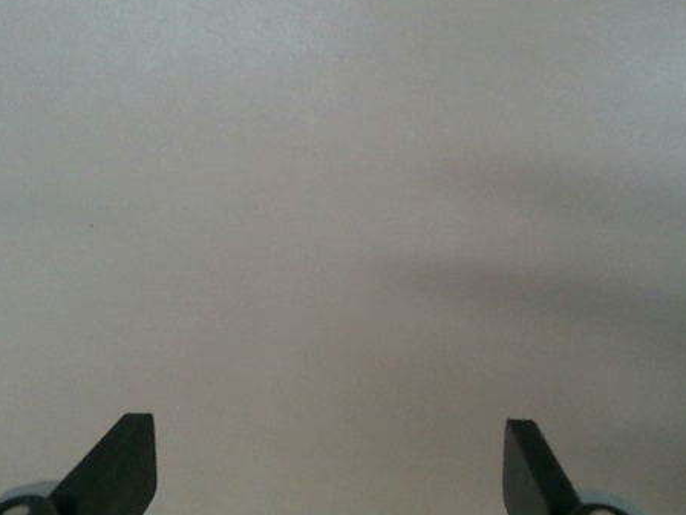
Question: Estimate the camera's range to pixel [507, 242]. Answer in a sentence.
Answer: The camera is separated from pixel [507, 242] by 52.6 centimetres.

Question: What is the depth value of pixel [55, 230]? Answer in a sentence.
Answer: From the lens, pixel [55, 230] is about 55.9 centimetres away.

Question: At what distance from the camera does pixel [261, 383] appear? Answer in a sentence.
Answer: Pixel [261, 383] lies at roughly 58.6 centimetres from the camera.

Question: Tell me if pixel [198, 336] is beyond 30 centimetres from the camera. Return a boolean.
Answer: true

